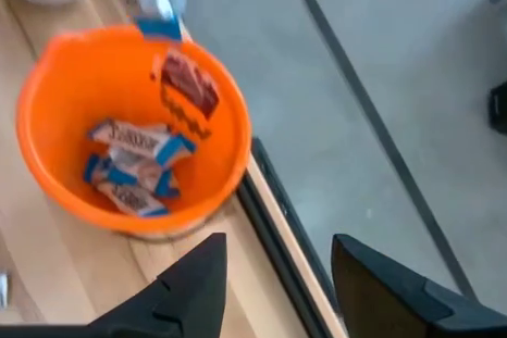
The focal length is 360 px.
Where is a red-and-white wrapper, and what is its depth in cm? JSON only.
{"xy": [189, 89], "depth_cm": 33.5}
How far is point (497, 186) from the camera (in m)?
1.837
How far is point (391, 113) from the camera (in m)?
1.729
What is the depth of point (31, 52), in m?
0.388
